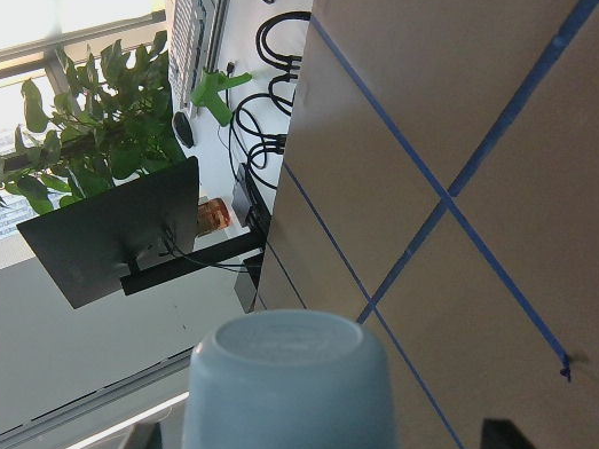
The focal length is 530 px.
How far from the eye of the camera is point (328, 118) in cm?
59.2

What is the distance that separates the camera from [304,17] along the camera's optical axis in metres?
0.61

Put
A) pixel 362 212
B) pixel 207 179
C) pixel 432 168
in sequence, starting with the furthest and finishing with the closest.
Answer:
pixel 207 179, pixel 362 212, pixel 432 168

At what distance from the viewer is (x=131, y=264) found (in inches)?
43.53

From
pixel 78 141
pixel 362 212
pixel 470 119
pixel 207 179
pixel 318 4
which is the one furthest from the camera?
pixel 78 141

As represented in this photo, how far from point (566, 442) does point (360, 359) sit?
37.8cm

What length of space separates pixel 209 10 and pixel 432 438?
2.629 feet

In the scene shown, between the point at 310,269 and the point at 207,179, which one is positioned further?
the point at 207,179

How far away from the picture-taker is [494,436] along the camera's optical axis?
136 millimetres

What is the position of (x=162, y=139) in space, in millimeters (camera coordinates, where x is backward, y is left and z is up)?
(-2890, 748, 464)

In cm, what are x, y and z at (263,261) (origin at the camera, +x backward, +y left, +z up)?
(-102.2, 6.9, -7.2)

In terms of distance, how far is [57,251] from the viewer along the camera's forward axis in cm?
94.1

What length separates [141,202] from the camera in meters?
0.95

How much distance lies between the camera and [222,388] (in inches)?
5.46

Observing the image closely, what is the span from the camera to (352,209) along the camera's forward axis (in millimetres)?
620

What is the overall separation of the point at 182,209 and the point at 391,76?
670 millimetres

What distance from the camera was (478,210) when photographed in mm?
429

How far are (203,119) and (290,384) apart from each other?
48.91 inches

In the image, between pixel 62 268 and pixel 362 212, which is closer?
pixel 362 212

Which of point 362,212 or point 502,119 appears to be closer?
point 502,119

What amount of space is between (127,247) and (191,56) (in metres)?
0.42

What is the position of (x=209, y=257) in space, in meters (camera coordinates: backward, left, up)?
(-1.133, 0.194, -0.070)

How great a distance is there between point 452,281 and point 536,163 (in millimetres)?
163
